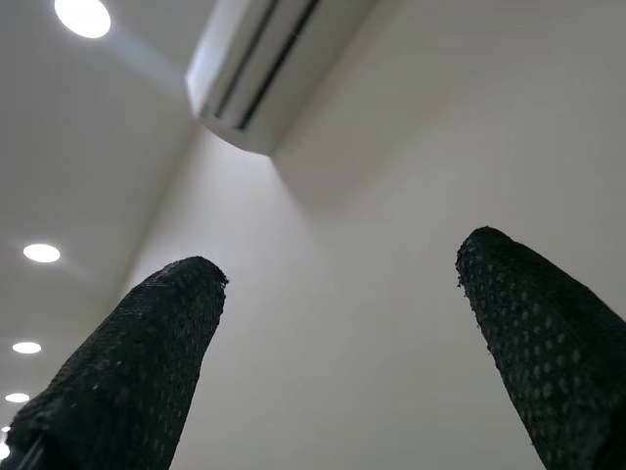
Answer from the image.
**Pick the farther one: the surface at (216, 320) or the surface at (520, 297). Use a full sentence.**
Seen from the camera, of the surface at (216, 320) and the surface at (520, 297) the further one is the surface at (216, 320).

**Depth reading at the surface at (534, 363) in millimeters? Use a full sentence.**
The distance from the camera to the surface at (534, 363) is 69 mm.

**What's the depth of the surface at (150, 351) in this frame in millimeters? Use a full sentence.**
The distance between the lens and the surface at (150, 351) is 64 mm.

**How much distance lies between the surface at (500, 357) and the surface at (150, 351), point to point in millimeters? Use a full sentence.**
The distance of the surface at (500, 357) from the surface at (150, 351) is about 68 mm.

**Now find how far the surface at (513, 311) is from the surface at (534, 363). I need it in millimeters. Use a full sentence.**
The estimated distance from the surface at (513, 311) to the surface at (534, 363) is 10 mm.

